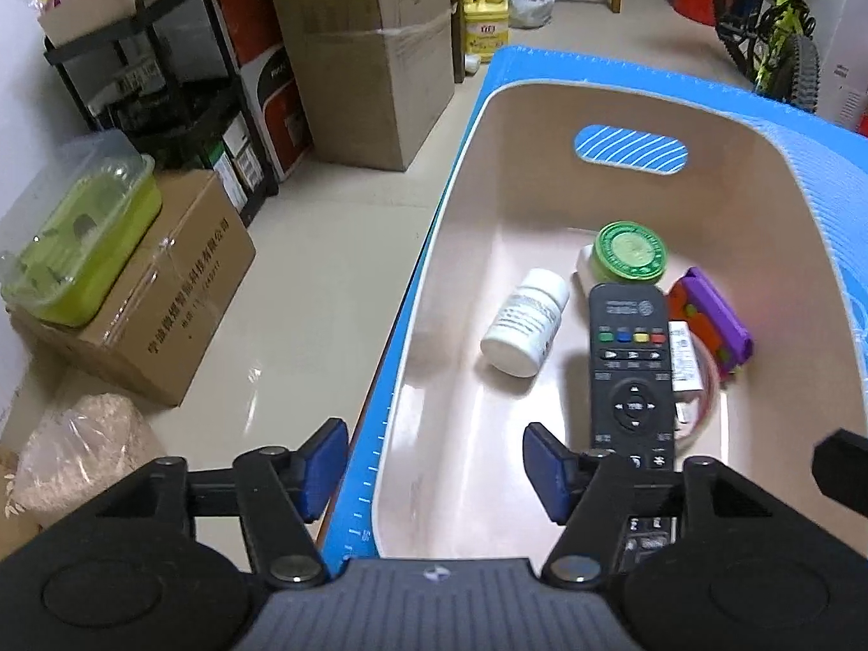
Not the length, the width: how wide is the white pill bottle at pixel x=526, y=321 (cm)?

3.7

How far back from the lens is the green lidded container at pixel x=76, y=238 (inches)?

23.6

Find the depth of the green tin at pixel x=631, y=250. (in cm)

27.7

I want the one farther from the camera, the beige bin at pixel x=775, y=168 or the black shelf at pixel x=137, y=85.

black shelf

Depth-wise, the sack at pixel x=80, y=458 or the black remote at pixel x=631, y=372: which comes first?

black remote

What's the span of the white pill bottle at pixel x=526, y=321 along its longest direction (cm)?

6.9

